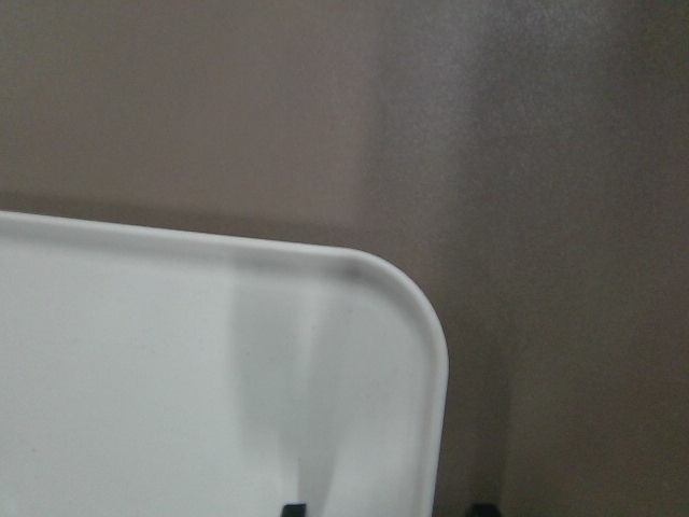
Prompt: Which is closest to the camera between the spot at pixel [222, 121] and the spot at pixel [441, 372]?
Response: Closer: the spot at pixel [441, 372]

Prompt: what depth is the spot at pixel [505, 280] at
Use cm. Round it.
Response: The depth is 16 cm.

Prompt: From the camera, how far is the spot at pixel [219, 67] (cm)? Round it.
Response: Estimated at 18 cm.

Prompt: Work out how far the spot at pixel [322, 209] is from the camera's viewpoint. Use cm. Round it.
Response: Depth: 17 cm.

